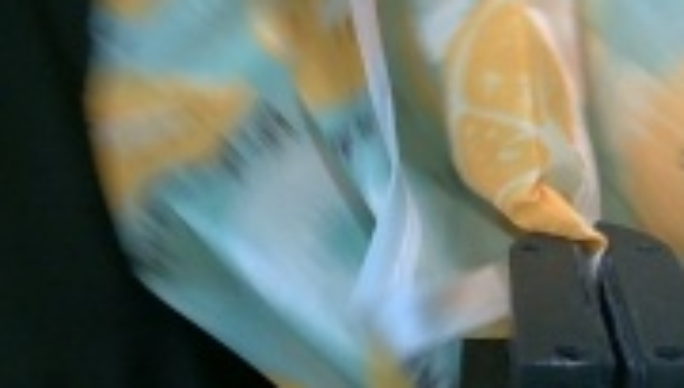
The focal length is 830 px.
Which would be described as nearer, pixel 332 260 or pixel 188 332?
pixel 332 260

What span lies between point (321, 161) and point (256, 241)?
0.020 m

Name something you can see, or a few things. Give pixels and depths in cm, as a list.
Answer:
- cloth (526, 85): 11.6 cm

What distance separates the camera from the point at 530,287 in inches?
3.60

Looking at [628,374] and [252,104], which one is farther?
[252,104]

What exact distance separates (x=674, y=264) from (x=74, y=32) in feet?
0.853

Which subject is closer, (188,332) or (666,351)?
(666,351)

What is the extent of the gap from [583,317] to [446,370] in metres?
0.043

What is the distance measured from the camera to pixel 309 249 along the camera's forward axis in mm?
155

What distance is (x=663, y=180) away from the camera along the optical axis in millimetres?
122

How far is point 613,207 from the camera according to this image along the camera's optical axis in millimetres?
125

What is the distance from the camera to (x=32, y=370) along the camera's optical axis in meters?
0.247

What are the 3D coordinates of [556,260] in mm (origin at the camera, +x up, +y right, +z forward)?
(-8, 26, 99)

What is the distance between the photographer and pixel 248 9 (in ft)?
0.605

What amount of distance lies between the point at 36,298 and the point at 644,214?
0.630 ft

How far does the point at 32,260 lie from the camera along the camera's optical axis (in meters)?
0.265

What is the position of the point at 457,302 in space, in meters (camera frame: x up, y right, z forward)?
(-0.017, 0.018, 0.126)

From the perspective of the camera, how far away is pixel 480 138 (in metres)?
0.120
